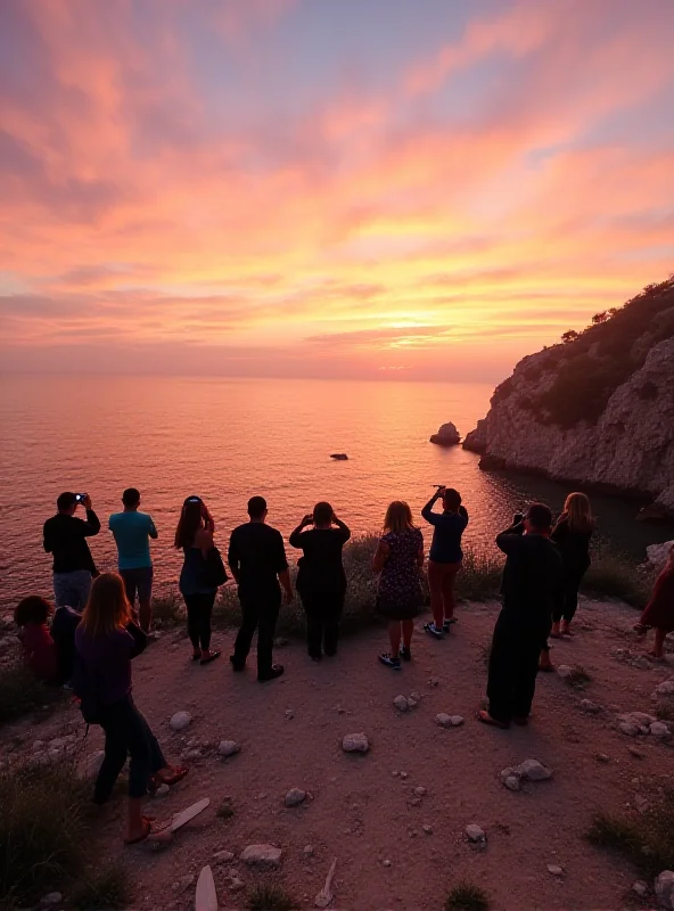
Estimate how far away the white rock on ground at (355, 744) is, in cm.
583.2
